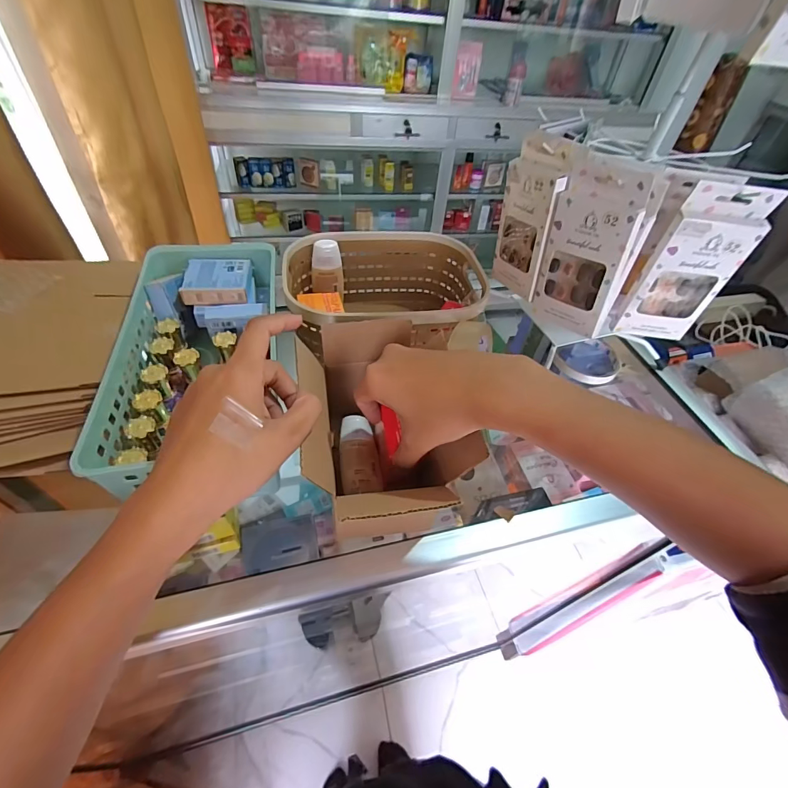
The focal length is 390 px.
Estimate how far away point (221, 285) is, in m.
0.429
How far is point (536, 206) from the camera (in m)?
0.386
